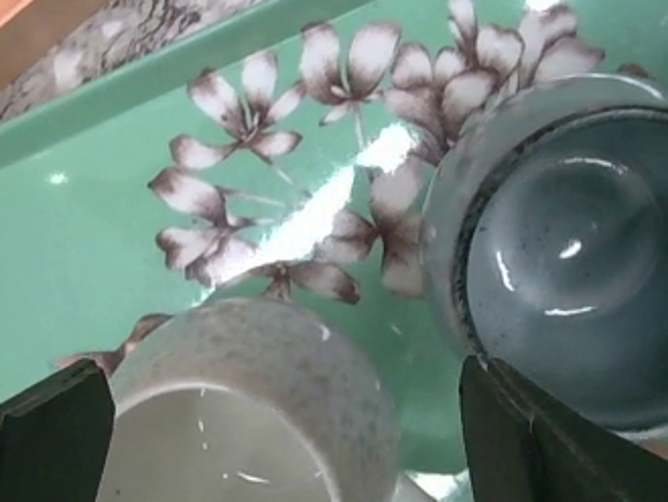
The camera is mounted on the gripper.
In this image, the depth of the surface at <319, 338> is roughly 23.8 cm.
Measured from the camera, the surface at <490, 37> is 26.4 cm away.
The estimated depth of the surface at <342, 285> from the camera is 28.4 cm.
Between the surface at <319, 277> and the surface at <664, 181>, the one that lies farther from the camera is the surface at <319, 277>.
